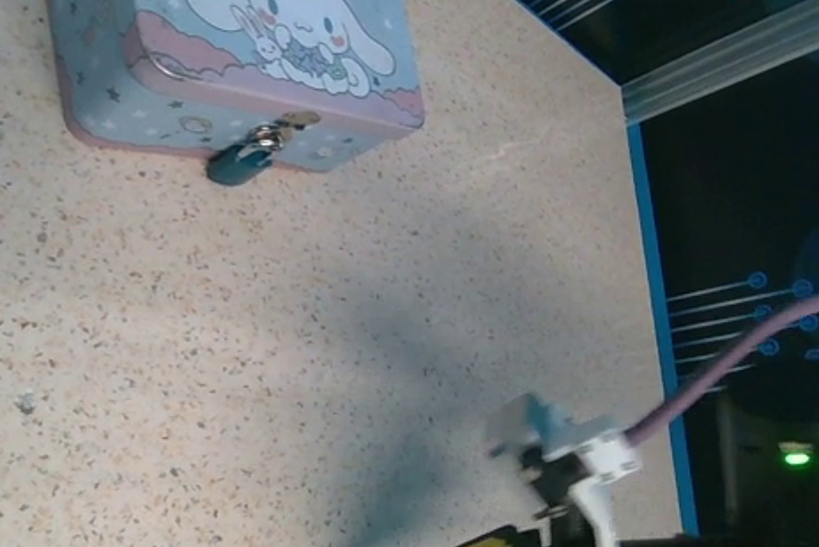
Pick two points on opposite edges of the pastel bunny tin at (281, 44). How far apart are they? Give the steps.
Real span: about 18.1 cm
Edges: (55, 44), (409, 44)
Span in pixels = 409 - 55 = 354 px
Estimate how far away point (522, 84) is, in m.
0.634
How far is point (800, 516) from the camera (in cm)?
24.6
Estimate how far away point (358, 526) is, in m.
0.388
